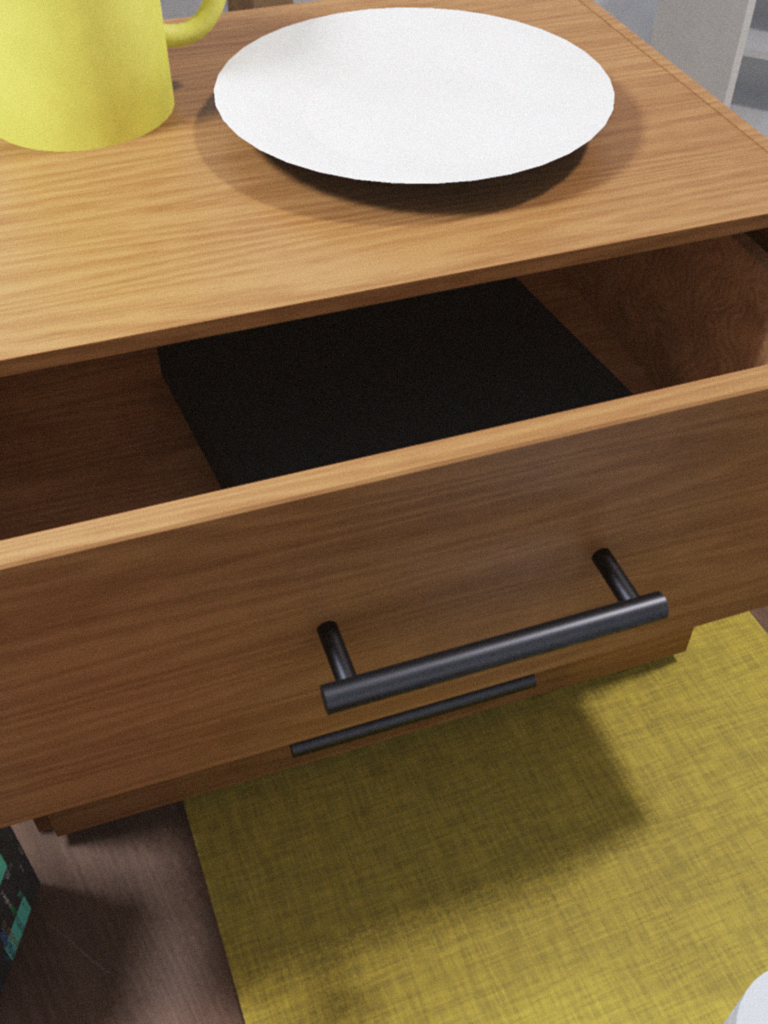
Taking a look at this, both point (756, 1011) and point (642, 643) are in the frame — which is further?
point (642, 643)

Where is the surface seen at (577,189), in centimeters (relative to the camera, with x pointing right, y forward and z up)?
(8.4, 45.2, 13.9)

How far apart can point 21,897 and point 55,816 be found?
0.138 feet

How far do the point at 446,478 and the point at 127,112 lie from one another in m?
0.250

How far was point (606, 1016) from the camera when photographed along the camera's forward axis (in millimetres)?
512

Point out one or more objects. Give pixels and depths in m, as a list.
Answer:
- plate (414, 95): 0.507 m

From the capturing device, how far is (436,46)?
0.534 meters

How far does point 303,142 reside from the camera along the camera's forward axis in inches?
18.14

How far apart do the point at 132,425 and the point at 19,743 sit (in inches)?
9.24

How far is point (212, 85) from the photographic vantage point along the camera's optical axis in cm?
52.3

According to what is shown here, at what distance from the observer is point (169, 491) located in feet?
1.753

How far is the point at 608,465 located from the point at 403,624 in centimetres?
9.8

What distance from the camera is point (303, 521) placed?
343mm

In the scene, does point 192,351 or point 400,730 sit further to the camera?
point 400,730

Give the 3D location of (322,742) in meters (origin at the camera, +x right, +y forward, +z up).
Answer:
(-0.031, 0.524, -0.115)

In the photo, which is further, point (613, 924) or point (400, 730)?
point (400, 730)

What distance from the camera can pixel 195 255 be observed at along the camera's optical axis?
0.415m

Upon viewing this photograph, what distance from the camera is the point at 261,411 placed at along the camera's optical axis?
0.533 metres
